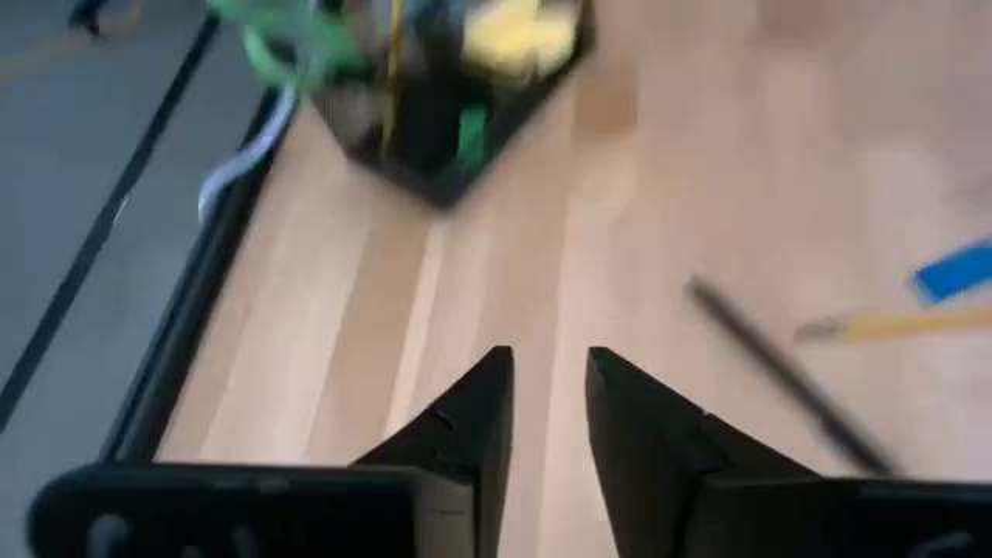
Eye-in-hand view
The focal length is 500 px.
1. To pass between the yellow pencil at [865, 327] and the green scissors at [281, 22] without going around either, which side of the green scissors at [281, 22] should the fingers skim past, left or right?
Right.
2. If the yellow pencil at [865, 327] were moved slightly leftward in the frame, would it get farther from the green scissors at [281, 22] in the image?
No.
